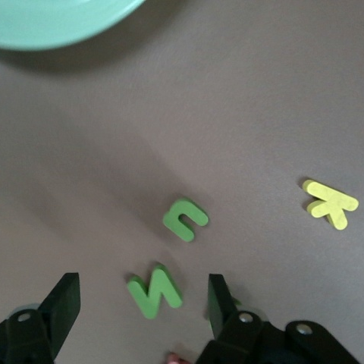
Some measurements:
Only counting the approach direction, the zigzag green letter at <154, 289> is forward of the fingertip plane by 4 cm.
To bring the tool in line with the U-shaped green letter at <179, 207>, nudge it right.
From where the picture was taken, the U-shaped green letter at <179, 207> is about 19 cm away.
In the camera picture, the vertical way to aim at the U-shaped green letter at <179, 207> is up.
